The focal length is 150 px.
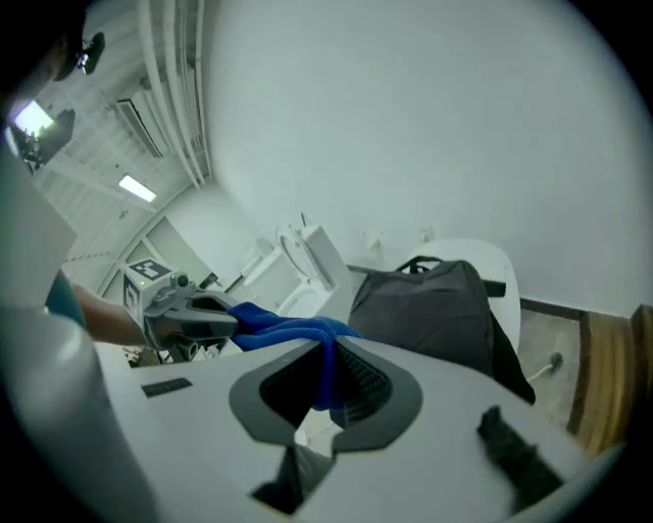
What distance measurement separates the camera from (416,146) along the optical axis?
481 mm

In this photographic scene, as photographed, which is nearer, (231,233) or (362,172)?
(362,172)

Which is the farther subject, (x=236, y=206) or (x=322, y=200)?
(x=236, y=206)

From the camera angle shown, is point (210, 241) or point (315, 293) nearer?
point (315, 293)

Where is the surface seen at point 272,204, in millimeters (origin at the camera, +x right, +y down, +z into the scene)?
(-744, -756, 1895)

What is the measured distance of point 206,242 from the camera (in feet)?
11.265

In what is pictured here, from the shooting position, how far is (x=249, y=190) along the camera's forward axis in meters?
2.142

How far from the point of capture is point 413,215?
2.329 ft

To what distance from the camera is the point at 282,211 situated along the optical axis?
1837mm

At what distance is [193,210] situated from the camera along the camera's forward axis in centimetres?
310.2

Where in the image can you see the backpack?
(434, 306)

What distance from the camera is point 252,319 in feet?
0.558

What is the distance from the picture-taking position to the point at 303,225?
167.9cm

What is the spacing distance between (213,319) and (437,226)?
85.9 centimetres

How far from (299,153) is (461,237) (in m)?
1.105

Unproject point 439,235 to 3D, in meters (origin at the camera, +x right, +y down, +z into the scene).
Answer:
(0.546, -0.133, 0.668)

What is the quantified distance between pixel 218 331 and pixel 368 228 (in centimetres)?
100.6

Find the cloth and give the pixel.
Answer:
(296,332)

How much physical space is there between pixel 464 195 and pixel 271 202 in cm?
196.9
